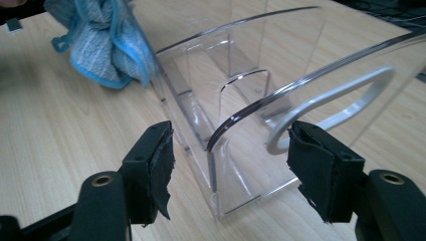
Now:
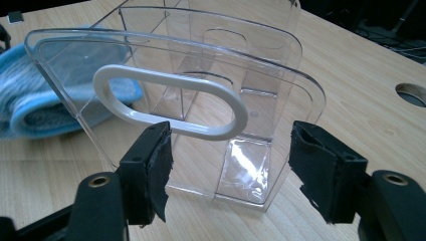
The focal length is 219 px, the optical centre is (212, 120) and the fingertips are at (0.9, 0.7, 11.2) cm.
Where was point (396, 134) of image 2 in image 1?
[414, 117]
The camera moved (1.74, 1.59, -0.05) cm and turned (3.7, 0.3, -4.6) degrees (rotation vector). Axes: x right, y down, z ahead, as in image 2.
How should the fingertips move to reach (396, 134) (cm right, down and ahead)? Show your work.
Match in image 1: (414, 117)
Lens distortion: small
Corrected for the turn = (414, 117) rotated by (-3.7, -0.3, 4.6) degrees = (412, 147)
Shift in x = 412 - 396 = 16 px
Pixels from centre = 412 - 212 = 200 px
Depth = (focal length * move right - pixels from centre * move ahead) / shift = (219 * 1.74 - 200 * (-0.05)) / 16 = (381.06 - (-10)) / 16 = 391.06 / 16 = 24.4 cm
Right of the camera ~ 20.7 cm
Down from the camera ~ 1.5 cm
Offset = (right, down, depth) - fingertips = (20.7, 1.5, 24.4) - (0.9, 0.7, 11.2) = (19.8, 0.8, 13.2) cm
Would the fingertips close on that exact spot? no
